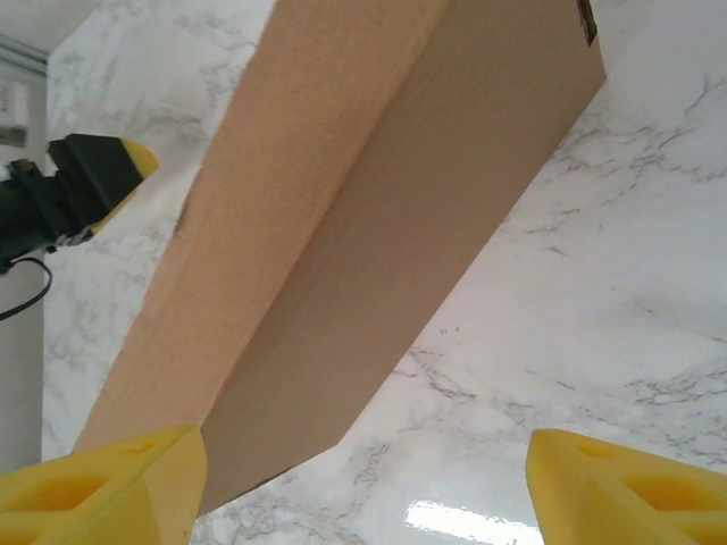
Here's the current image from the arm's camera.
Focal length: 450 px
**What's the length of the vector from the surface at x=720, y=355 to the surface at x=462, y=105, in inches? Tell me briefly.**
6.4 inches or so.

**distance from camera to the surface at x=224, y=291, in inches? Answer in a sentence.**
I'd say 5.9 inches.

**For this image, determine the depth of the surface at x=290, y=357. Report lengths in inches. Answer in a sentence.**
That's 6.8 inches.

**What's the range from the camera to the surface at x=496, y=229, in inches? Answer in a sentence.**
It's 10.1 inches away.

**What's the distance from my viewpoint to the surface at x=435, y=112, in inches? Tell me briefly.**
Close to 5.3 inches.

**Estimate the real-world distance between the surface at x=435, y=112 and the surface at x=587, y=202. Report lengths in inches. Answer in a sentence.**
That's roughly 5.3 inches.

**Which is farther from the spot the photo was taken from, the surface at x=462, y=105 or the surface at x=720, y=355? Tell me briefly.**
The surface at x=720, y=355, I'd say.

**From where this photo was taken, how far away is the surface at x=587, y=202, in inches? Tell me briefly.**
9.0 inches from the camera.

